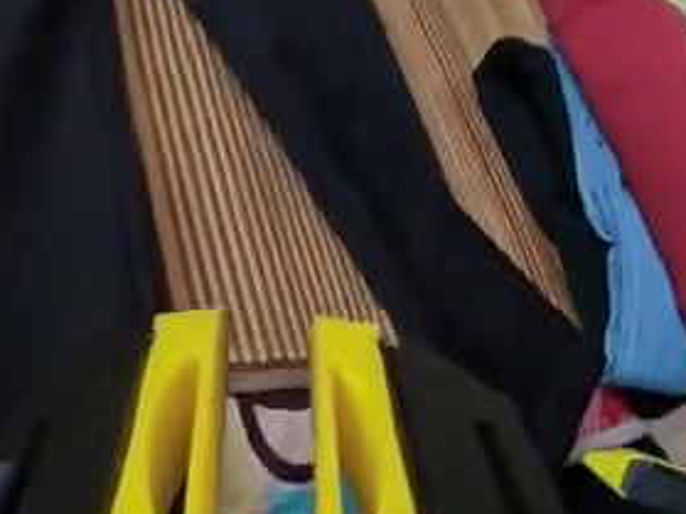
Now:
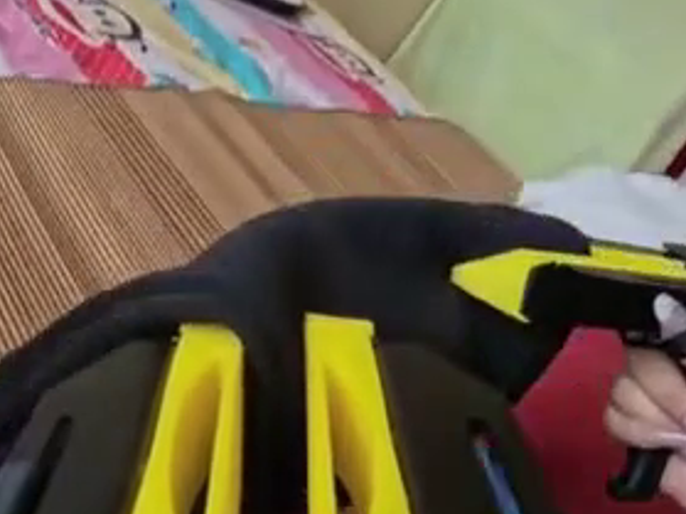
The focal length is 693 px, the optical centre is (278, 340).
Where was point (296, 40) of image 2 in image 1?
out of view
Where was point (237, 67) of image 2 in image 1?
out of view
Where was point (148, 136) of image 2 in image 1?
out of view
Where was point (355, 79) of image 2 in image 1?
out of view
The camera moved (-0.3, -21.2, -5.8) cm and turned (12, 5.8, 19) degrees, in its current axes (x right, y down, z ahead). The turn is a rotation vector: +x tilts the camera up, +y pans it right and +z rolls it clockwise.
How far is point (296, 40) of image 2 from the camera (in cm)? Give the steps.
Match in image 1: out of view, so can't triangulate
Depth by eye ≈ 161.8 cm
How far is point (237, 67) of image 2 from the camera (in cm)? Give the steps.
Match in image 1: out of view, so can't triangulate
Depth by eye ≈ 132.3 cm
